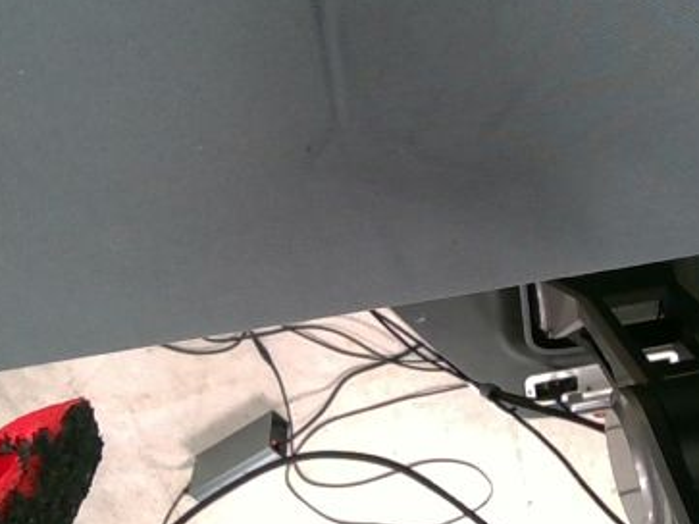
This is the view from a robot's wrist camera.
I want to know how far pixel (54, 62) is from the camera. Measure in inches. Somewhere near 8.7 in.
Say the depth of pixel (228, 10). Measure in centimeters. It's 21.3 cm away.
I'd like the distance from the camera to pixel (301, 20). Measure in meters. Depth: 0.215 m.
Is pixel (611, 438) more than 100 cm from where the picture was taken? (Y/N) N.
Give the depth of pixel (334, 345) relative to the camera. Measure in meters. Depth: 1.057 m.
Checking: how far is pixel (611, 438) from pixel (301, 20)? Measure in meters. Around 0.456 m.
